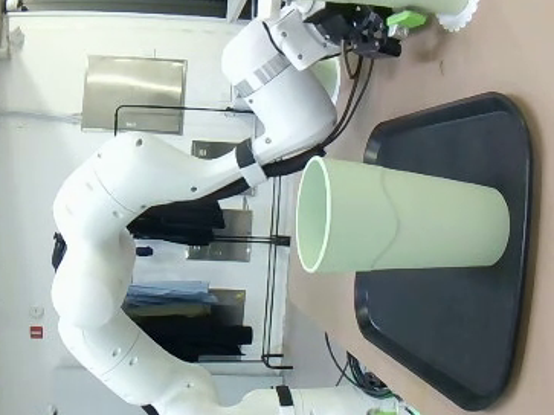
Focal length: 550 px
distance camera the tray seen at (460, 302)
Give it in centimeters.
49 centimetres

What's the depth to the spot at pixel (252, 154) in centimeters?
73 centimetres

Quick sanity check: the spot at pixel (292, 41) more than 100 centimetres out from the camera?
No

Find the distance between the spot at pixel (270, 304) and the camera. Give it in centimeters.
399 centimetres

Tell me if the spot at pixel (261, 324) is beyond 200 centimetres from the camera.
Yes

